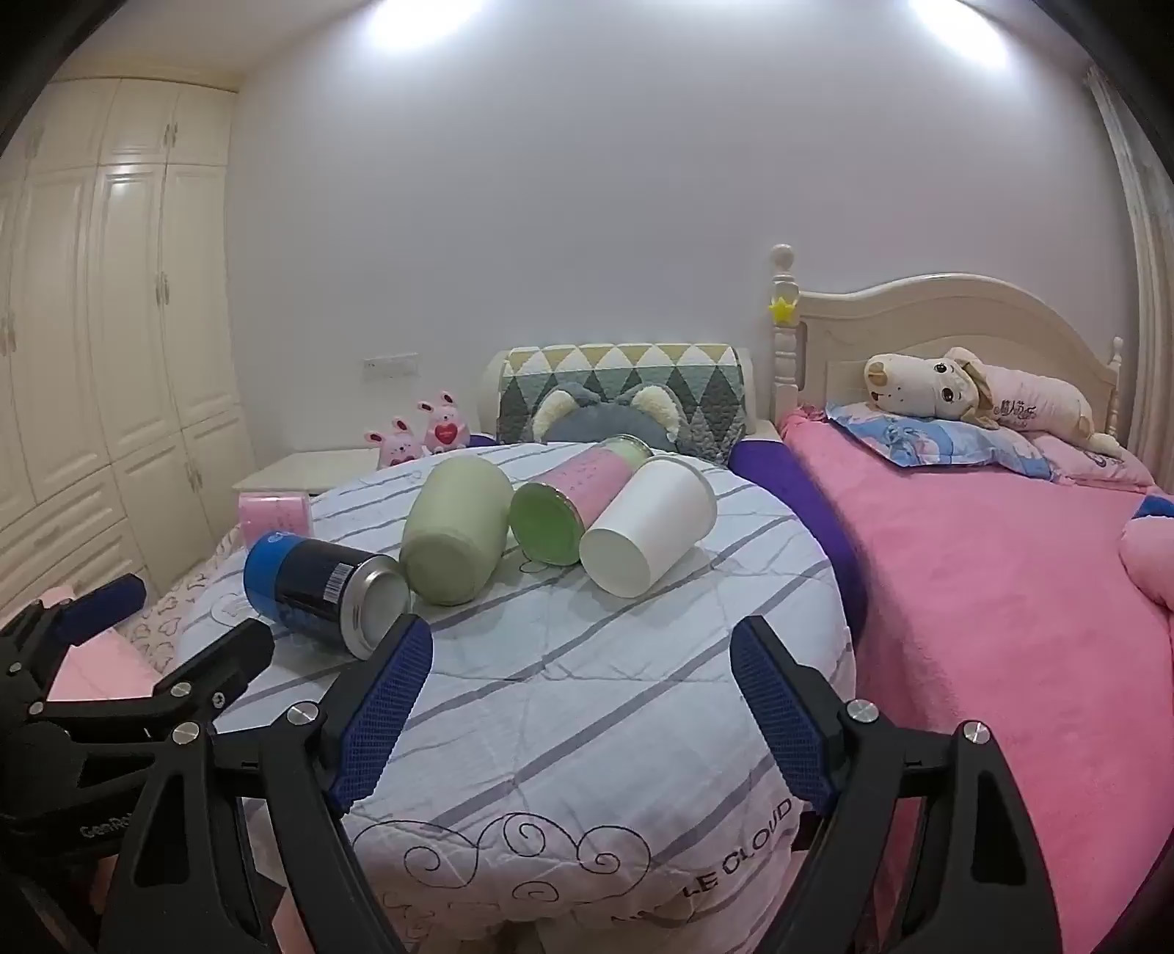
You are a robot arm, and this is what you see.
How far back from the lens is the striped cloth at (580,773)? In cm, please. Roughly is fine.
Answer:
17
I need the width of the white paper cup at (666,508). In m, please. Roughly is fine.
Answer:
0.06
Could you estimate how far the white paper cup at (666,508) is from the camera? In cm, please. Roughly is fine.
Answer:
28
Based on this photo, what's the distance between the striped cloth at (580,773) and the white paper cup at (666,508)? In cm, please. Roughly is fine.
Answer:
17
